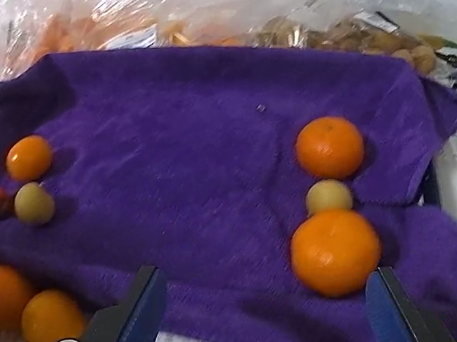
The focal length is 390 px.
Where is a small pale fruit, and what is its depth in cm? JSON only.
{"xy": [329, 198], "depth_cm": 20.4}
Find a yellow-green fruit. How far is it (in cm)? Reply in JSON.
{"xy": [33, 202], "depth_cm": 21.1}
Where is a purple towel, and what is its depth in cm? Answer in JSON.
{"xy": [195, 122], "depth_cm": 28.3}
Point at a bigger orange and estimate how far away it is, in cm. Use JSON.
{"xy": [335, 251], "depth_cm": 16.9}
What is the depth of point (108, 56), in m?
0.311
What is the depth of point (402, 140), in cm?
22.9
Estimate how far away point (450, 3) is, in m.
0.251
